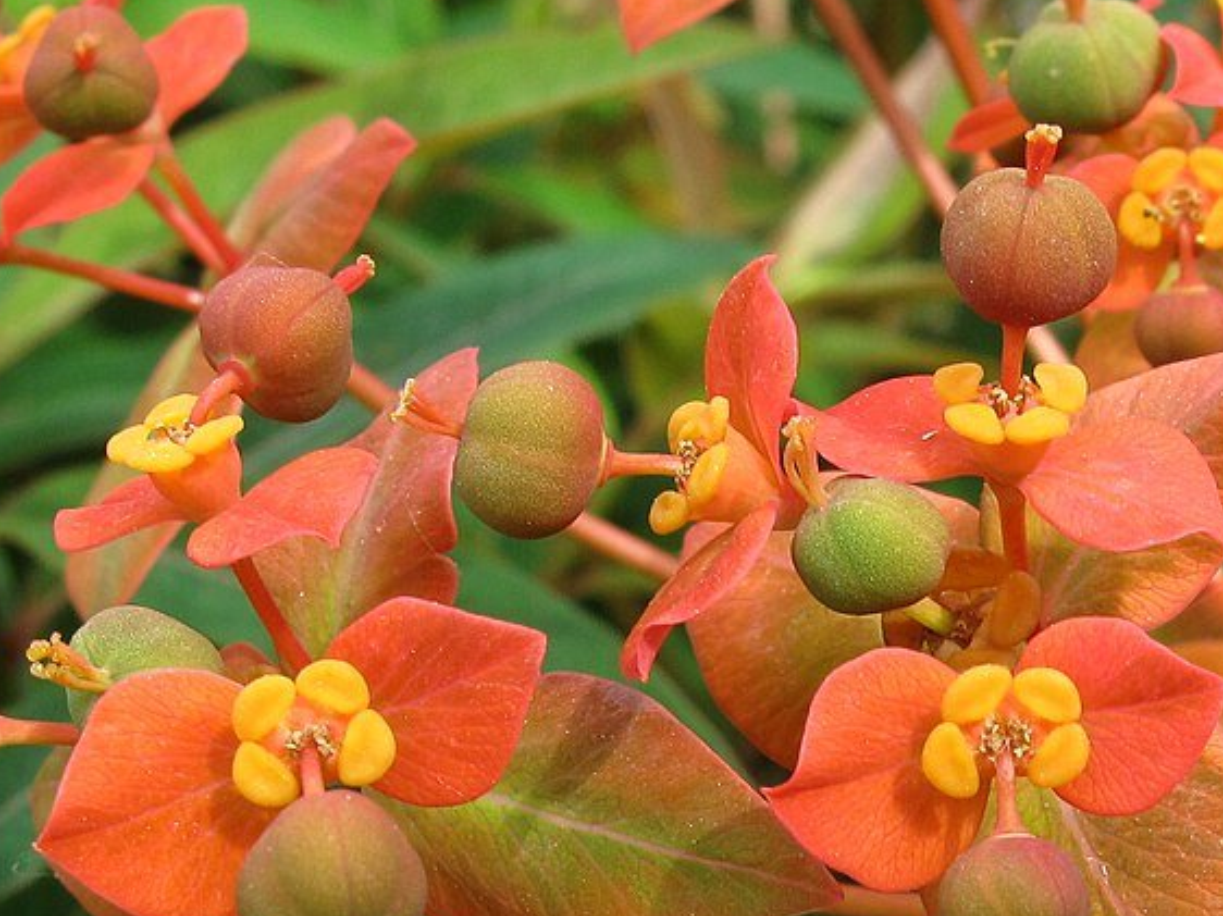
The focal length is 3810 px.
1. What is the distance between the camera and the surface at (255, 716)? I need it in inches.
It's about 4.4 inches away.
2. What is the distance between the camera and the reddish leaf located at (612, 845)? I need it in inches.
It's about 4.6 inches away.
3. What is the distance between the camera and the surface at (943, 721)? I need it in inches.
It's about 4.5 inches away.
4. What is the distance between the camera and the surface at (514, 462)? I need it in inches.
It's about 4.6 inches away.
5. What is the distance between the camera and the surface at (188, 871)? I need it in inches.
It's about 4.5 inches away.
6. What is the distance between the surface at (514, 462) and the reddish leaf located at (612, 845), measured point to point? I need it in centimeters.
Estimated: 1.2 centimeters.
